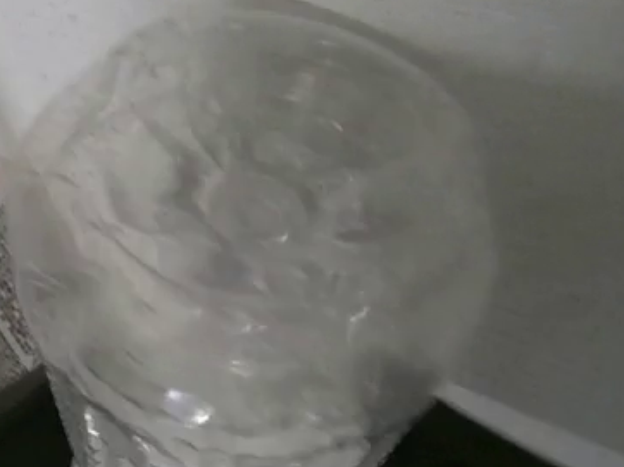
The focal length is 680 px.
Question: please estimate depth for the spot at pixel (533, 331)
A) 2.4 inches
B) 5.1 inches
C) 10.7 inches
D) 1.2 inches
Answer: B

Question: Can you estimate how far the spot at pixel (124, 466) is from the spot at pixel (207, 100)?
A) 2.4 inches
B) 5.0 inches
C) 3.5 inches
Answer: A

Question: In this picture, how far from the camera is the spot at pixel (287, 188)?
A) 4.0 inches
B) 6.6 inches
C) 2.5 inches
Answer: A

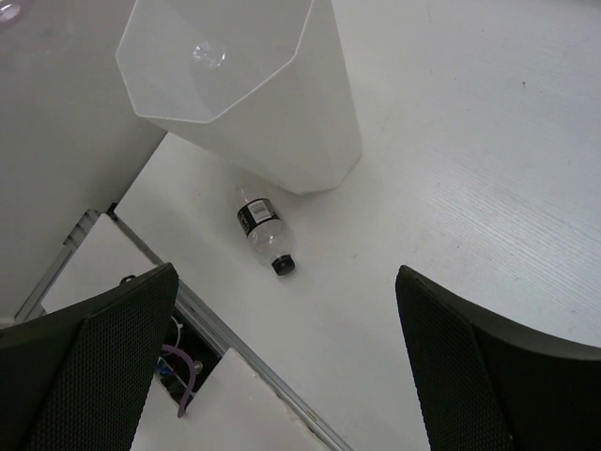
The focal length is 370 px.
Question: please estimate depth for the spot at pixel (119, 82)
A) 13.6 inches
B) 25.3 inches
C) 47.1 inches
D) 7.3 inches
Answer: B

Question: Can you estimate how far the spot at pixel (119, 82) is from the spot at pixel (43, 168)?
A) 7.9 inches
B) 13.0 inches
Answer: A

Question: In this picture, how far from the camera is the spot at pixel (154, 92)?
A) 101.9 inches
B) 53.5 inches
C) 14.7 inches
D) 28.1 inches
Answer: C

